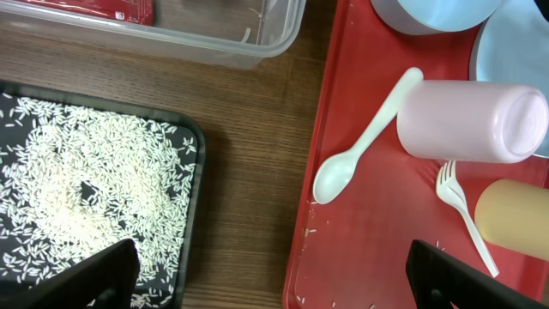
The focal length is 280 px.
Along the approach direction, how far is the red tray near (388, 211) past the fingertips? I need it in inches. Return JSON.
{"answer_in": 6.2}
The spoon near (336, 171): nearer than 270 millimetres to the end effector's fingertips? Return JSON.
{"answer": true}
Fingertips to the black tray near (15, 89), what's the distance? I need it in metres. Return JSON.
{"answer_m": 0.244}
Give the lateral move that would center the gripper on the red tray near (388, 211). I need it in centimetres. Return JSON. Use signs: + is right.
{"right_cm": 11.6}
